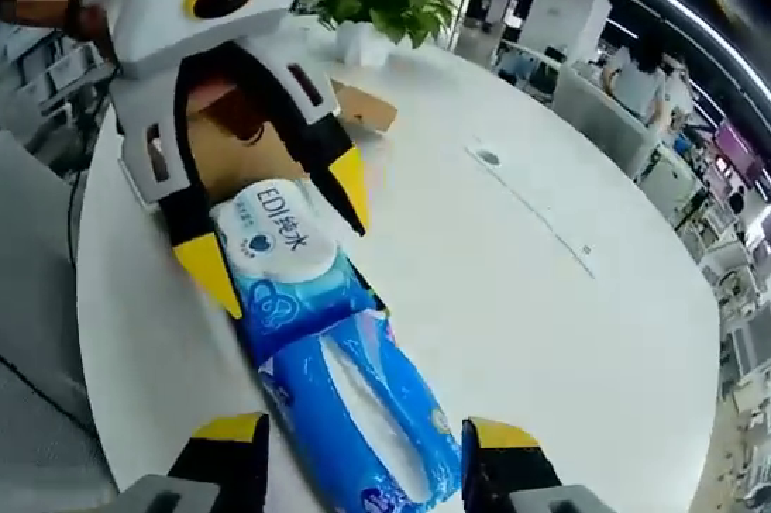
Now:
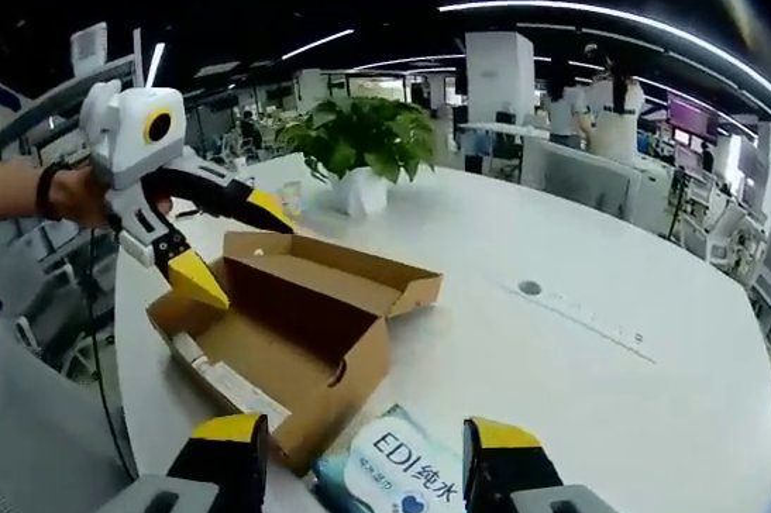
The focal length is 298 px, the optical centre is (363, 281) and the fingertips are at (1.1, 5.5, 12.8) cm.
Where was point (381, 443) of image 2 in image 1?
[264, 194]
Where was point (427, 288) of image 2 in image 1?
[376, 111]
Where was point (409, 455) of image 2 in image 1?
[281, 206]
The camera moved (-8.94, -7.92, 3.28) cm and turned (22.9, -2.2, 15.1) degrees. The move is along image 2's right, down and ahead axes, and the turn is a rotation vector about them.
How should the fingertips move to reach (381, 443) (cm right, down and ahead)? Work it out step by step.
In image 1: (264, 194)
Lens distortion: too large to triangulate
Depth ~ 20.2 cm
Right of the camera ~ 1.3 cm
Down from the camera ~ 12.3 cm
Offset = (right, down, depth) - fingertips = (1.3, 12.3, 20.2) - (1.1, 5.5, 12.8) = (0.2, 6.8, 7.4) cm
Would closing now pinch that exact spot? no
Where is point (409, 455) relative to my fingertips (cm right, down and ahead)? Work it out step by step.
In image 1: (281, 206)
Lens distortion: too large to triangulate
Depth ~ 18.8 cm
Right of the camera ~ 3.3 cm
Down from the camera ~ 12.7 cm
Offset = (right, down, depth) - fingertips = (3.3, 12.7, 18.8) - (1.1, 5.5, 12.8) = (2.2, 7.2, 6.0) cm
Would closing now pinch that exact spot? no
